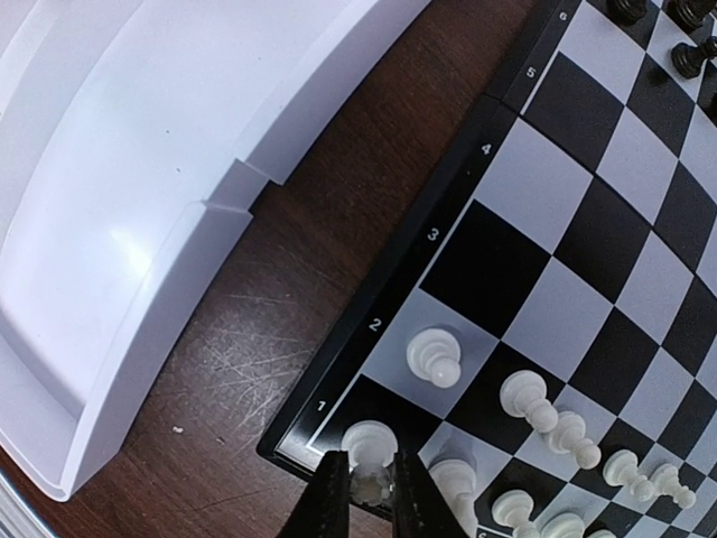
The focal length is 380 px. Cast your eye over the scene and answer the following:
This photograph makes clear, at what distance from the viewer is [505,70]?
10.8 centimetres

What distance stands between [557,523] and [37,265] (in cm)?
24.3

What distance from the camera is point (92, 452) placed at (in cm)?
9.9

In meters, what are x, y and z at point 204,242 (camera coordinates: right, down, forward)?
(-0.044, -0.006, 0.098)

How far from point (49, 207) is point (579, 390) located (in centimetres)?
22.0

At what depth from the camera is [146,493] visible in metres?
0.135

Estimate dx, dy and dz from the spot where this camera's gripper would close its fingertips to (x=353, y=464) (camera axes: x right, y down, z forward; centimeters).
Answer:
(-0.5, 0.5, 1.2)

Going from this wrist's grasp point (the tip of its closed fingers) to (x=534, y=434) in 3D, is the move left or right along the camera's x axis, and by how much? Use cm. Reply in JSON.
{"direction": "right", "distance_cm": 5.8}

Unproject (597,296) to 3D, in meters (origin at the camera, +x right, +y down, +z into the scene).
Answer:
(0.079, 0.010, 0.111)

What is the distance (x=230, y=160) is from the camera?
8.6cm

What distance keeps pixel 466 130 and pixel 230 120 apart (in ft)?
0.260

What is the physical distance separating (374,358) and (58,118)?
0.530 ft

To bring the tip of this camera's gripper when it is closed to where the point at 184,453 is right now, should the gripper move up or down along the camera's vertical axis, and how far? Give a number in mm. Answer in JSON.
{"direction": "down", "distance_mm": 23}

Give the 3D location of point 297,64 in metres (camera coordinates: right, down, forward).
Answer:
(-0.016, -0.049, 0.082)

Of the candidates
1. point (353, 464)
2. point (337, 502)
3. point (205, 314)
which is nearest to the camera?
point (337, 502)

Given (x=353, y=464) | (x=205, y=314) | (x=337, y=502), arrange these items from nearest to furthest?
(x=337, y=502) < (x=353, y=464) < (x=205, y=314)

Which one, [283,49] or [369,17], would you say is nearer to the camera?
[369,17]

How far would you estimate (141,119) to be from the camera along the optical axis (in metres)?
0.120

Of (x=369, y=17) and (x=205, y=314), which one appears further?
(x=205, y=314)

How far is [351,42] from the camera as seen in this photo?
8.8 cm

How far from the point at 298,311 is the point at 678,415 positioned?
0.164 m

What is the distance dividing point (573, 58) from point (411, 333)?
110 mm

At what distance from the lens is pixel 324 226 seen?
0.126 metres

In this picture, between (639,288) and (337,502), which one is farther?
(639,288)

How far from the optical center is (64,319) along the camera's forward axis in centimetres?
12.6

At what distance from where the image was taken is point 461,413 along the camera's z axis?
0.114m

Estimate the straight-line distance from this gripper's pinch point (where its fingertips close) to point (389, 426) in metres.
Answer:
0.023
